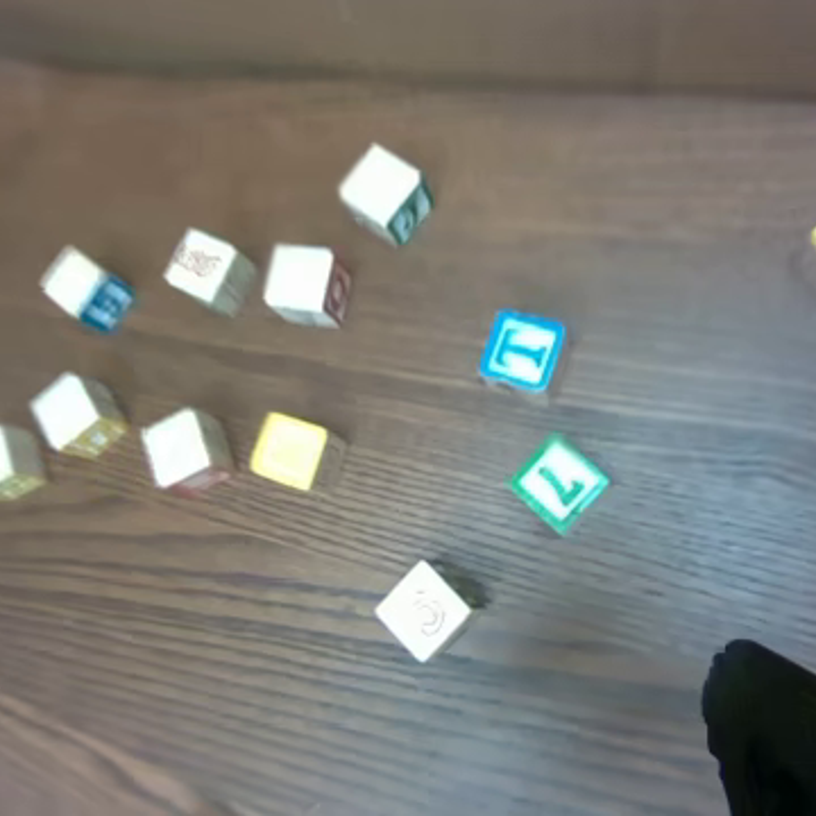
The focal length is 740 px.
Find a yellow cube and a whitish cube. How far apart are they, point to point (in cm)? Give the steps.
Yellow cube: pixel (300, 449), depth ≈ 33.3 cm
Whitish cube: pixel (386, 193), depth ≈ 34.7 cm
Difference across the image ≈ 12.6 cm
Depth difference = 34.7 - 33.3 = 1.4 cm
Straight-line distance = √(difference across the image² + depth difference²) = √(12.6² + 1.4²) = 12.7 cm
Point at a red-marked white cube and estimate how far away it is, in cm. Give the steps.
Pixel: (309, 282)
Edge pixels: (269, 278), (349, 292)
Size in the image = √((349 - 269)² + (292 - 278)²) = 81 px
Physical size ≈ 4.0 cm
Depth = focal length · physical size / size in the image = 740 · 4.0 / 81 = 36.5 cm
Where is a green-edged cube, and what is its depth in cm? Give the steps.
Pixel: (561, 483)
Edge pixels: (535, 510), (583, 455)
Size in the image = √((583 - 535)² + (510 - 455)²) = 73 px
Physical size ≈ 2.9 cm
Depth = focal length · physical size / size in the image = 740 · 2.9 / 73 = 29.4 cm
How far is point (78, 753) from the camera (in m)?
0.372
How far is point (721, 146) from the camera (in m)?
0.330
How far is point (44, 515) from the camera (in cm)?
41.0
